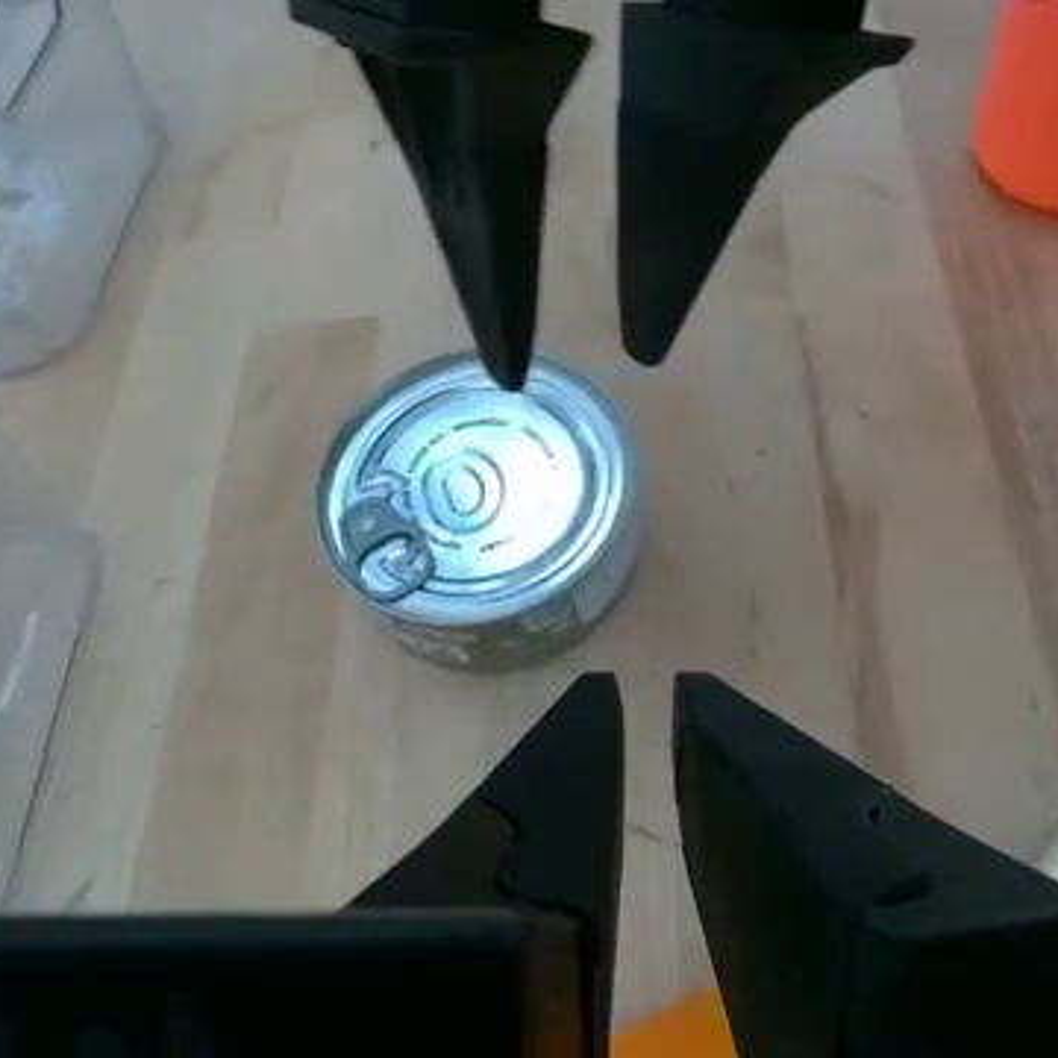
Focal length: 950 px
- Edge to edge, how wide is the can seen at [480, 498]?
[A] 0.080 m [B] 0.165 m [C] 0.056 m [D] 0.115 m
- A
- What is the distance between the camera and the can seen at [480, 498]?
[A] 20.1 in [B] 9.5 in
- B
